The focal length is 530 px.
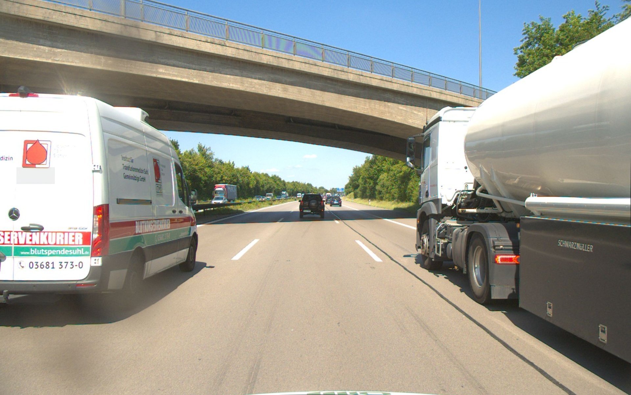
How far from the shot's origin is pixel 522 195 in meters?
7.69

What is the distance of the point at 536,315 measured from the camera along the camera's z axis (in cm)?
661

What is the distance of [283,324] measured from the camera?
6.31 metres

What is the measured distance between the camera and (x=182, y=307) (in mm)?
7175

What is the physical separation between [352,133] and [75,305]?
41444mm

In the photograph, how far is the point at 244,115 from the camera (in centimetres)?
3764

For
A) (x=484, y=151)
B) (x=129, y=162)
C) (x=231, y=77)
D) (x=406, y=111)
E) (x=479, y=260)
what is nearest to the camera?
(x=129, y=162)

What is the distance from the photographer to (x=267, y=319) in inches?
261

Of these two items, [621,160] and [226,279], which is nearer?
[621,160]

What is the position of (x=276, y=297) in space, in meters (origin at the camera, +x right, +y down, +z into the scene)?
(-0.66, 1.48, 7.95)

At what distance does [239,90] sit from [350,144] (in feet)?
75.7

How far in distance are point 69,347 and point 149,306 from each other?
80.2 inches

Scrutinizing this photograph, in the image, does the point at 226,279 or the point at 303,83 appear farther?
the point at 303,83

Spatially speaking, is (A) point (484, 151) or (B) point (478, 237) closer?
(B) point (478, 237)

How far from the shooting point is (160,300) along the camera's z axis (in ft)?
25.6

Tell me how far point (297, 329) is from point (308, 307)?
3.63 ft

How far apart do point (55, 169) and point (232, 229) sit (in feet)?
61.6

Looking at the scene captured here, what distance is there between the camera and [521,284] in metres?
6.34

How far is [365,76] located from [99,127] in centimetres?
2662

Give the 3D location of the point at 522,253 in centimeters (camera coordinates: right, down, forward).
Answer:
(240, 67, 632)

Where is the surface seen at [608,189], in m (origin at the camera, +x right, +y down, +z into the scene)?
(2.79, -0.05, 5.14)

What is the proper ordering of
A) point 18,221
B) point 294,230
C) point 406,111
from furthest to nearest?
point 406,111 > point 294,230 > point 18,221

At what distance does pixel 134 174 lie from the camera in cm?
717
